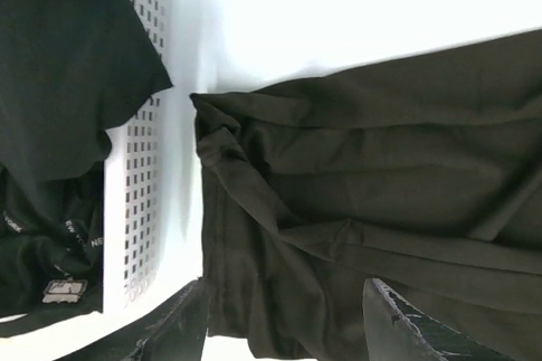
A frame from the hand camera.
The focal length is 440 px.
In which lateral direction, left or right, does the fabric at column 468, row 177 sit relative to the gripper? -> right
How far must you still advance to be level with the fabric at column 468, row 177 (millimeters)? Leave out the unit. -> 127
